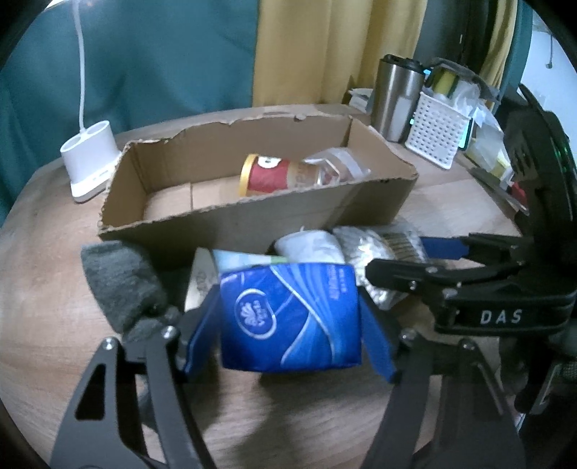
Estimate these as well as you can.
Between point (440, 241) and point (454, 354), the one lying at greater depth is point (440, 241).
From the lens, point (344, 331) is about 9.9 cm away.
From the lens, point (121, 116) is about 31.9 cm away.
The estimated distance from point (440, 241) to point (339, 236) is 9.3 cm.
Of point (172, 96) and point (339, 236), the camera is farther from point (172, 96).
